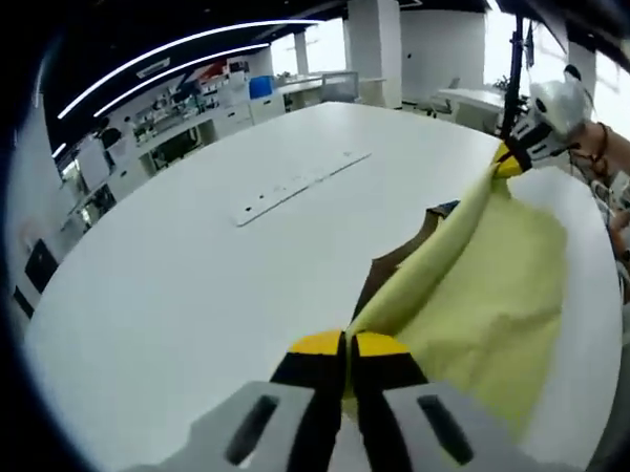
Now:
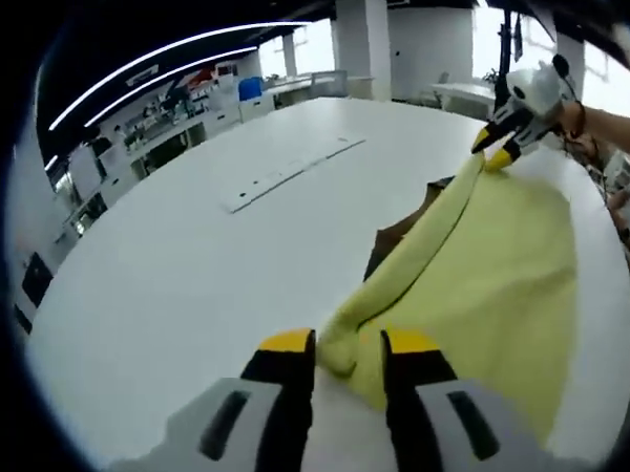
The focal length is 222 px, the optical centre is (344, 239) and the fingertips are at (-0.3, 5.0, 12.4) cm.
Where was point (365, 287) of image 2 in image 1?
[364, 314]
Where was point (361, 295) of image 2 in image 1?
[361, 321]
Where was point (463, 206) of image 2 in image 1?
[468, 234]
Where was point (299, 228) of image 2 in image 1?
[301, 250]
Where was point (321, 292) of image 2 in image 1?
[317, 317]
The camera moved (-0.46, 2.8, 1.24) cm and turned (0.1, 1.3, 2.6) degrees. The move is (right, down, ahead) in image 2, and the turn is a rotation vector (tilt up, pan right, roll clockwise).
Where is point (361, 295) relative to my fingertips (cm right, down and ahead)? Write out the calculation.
Same point in image 1: (361, 321)
Lens distortion: too large to triangulate
Depth ≈ 14.8 cm
Right of the camera = (x - centre x) * depth / focal length = (361 - 344) * 14.8 / 222 = 1.1 cm
Down from the camera = (y - centre y) * depth / focal length = (295 - 239) * 14.8 / 222 = 3.7 cm
From the fingertips = (right, down, depth) - fingertips = (1.1, 3.7, 14.8) - (-0.3, 5.0, 12.4) = (1.4, -1.3, 2.4) cm
Between the fingers? no
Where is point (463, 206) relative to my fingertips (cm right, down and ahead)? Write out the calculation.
Same point in image 1: (468, 234)
Lens distortion: too large to triangulate
Depth ≈ 23.1 cm
Right of the camera ≈ 13.9 cm
Down from the camera ≈ -3.9 cm
From the fingertips = (right, down, depth) - fingertips = (13.9, -3.9, 23.1) - (-0.3, 5.0, 12.4) = (14.2, -8.9, 10.7) cm
Between the fingers? no
